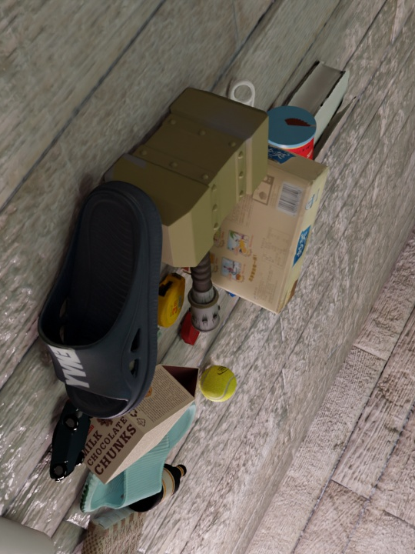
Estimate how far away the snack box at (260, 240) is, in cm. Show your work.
Edges: (291, 153), (241, 298)
True span ~ 19.6 cm
Span in pixels = sqrt((291 - 241)**2 + (298 - 153)**2) = 153 px
Focal length ~ 710 px
Distance = focal length * true span / span in pixels = 710 * 19.6 / 153 = 91.0 cm
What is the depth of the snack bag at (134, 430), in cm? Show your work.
Edges: (84, 464), (198, 371)
True span ~ 19.8 cm
Span in pixels = sqrt((198 - 84)**2 + (464 - 371)**2) = 147 px
Distance = focal length * true span / span in pixels = 710 * 19.8 / 147 = 95.6 cm
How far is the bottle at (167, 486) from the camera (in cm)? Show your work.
Edges: (182, 464), (140, 513)
True span ~ 11.1 cm
Span in pixels = sqrt((182 - 140)**2 + (513 - 464)**2) = 65 px
Distance = focal length * true span / span in pixels = 710 * 11.1 / 65 = 121.2 cm
